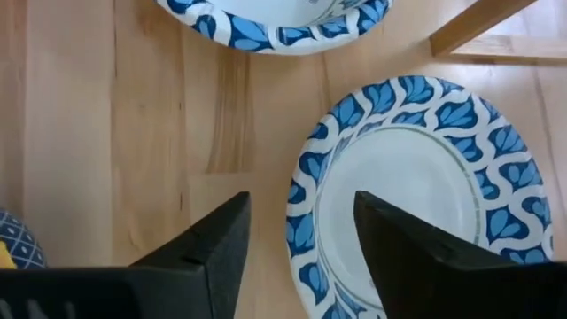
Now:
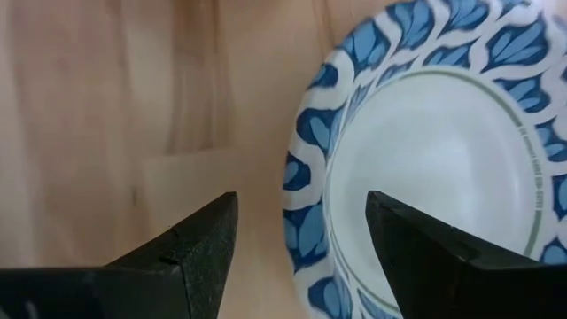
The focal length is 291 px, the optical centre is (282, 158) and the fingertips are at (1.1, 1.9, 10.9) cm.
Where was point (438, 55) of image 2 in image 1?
[402, 117]
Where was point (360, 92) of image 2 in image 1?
[343, 141]
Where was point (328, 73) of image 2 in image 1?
[321, 129]
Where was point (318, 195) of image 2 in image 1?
[309, 208]
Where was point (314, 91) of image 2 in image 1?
[311, 141]
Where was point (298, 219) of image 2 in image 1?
[295, 223]
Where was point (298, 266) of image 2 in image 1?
[293, 253]
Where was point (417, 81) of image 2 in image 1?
[388, 134]
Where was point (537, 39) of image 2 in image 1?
[469, 112]
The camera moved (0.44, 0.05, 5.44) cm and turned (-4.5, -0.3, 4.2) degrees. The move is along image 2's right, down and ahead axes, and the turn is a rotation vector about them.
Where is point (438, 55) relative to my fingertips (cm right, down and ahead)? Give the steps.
In image 1: (402, 117)
Lens distortion: small
Without the rotation = (402, 117) rotated by (4.5, 0.3, -4.2) degrees = (401, 84)
Disparity in x = 401 − 438 = -37 px
Pixels from centre = 401 − 282 = 119 px
Depth = (focal length × move right − pixels from centre × move ahead) / disparity = (291 × 0.44 − 119 × 5.44) / (-37) = (128.04 − 647.36) / (-37) = -519.32 / (-37) = 14.0 cm
Right of the camera = (x − centre x) × depth / focal length = (438 − 282) × 14.0 / 291 = 7.5 cm
Down from the camera = (y − centre y) × depth / focal length = (55 − 158) × 14.0 / 291 = -5.0 cm
Offset = (right, down, depth) − fingertips = (7.5, -5.0, 14.0) − (1.1, 1.9, 10.9) = (6.4, -6.9, 3.1) cm
Would the fingertips close on that exact spot? no
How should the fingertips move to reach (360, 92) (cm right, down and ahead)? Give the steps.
In image 1: (343, 141)
Lens distortion: small
Without the rotation = (343, 141) rotated by (4.5, 0.3, -4.2) degrees = (343, 113)
Disparity in y = 113 − 92 = 21 px
Pixels from centre = 113 − 158 = -45 px
Depth = (focal length × move down − pixels from centre × move ahead) / disparity = (291 × 0.05 − (-45) × 5.44) / 21 = (14.55 − (-244.8)) / 21 = 259.35 / 21 = 12.4 cm
Right of the camera = (x − centre x) × depth / focal length = (360 − 282) × 12.4 / 291 = 3.3 cm
Down from the camera = (y − centre y) × depth / focal length = (92 − 158) × 12.4 / 291 = -2.8 cm
Offset = (right, down, depth) − fingertips = (3.3, -2.8, 12.4) − (1.1, 1.9, 10.9) = (2.2, -4.7, 1.5) cm
Would the fingertips close on that exact spot? no
